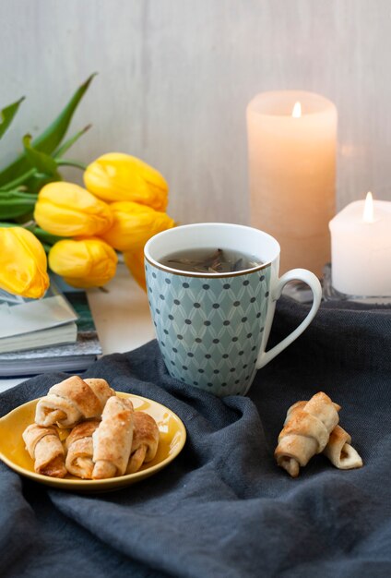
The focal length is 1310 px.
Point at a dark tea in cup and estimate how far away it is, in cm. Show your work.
Location: (210, 260)
Endpoints: (161, 259), (261, 262)
Span in the image = √((261 - 161)² + (262 - 259)²) = 100 px
Real span ≈ 6.6 cm
Depth = focal length × real span / span in the image = 1310 × 6.6 / 100 = 86.5 cm
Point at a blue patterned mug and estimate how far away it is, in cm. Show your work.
Location: (218, 306)
Endpoints: (214, 222), (223, 394)
Span in the image = √((223 - 214)² + (394 - 222)²) = 172 px
Real span ≈ 11.0 cm
Depth = focal length × real span / span in the image = 1310 × 11.0 / 172 = 83.8 cm
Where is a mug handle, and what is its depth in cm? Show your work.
Location: (304, 322)
Endpoints: (259, 368), (309, 270)
Span in the image = √((309 - 259)² + (368 - 270)²) = 110 px
Real span ≈ 7.1 cm
Depth = focal length × real span / span in the image = 1310 × 7.1 / 110 = 84.6 cm
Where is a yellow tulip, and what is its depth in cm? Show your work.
Location: (126, 181)
Endpoints: (87, 169), (167, 193)
Span in the image = √((167 - 87)² + (193 - 169)²) = 84 px
Real span ≈ 6.4 cm
Depth = focal length × real span / span in the image = 1310 × 6.4 / 84 = 99.8 cm
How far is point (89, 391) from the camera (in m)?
0.792
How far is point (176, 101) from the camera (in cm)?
110.2
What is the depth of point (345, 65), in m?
1.094
